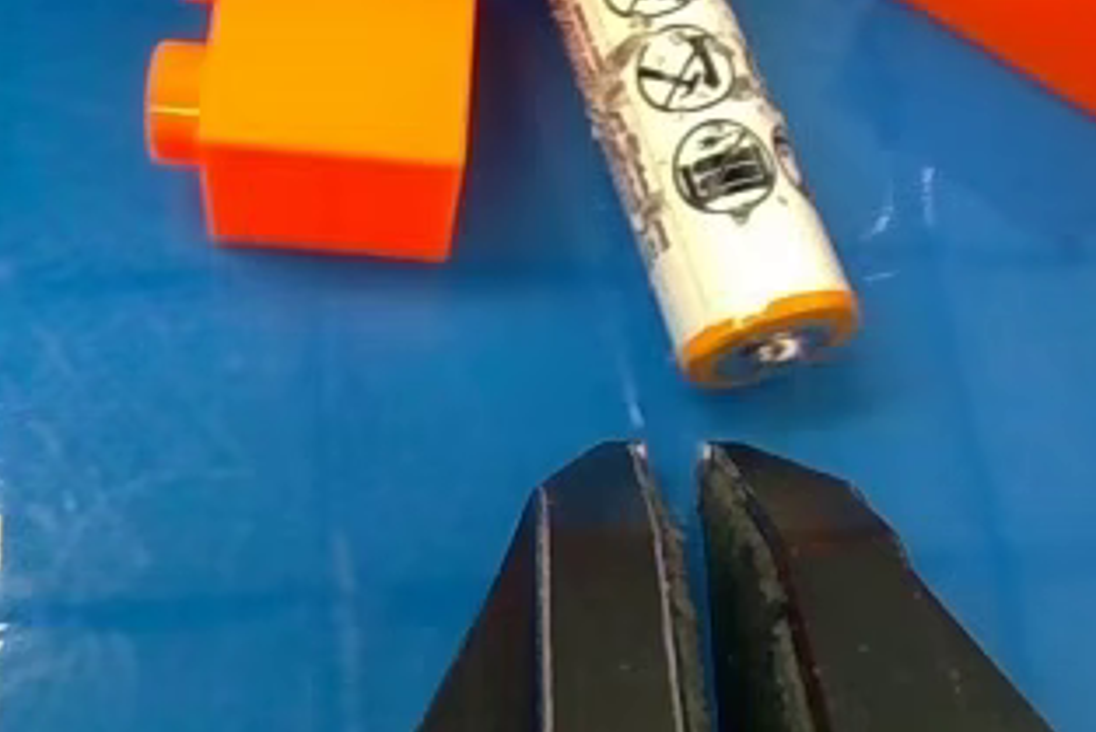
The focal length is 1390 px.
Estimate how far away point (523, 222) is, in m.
0.12
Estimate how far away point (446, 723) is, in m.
0.07
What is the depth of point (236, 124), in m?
0.11
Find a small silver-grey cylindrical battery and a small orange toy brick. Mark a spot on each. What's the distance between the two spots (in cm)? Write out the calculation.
Small silver-grey cylindrical battery: at (681, 92), depth ~ 11.8 cm
Small orange toy brick: at (344, 75), depth ~ 11.0 cm
Gap in the image plane ~ 2.8 cm
Depth gap = 11.8 - 11.0 = 0.8 cm
Straight-line distance = sqrt(gap in the image plane**2 + depth gap**2) = sqrt(2.8**2 + 0.8**2) = 2.9 cm
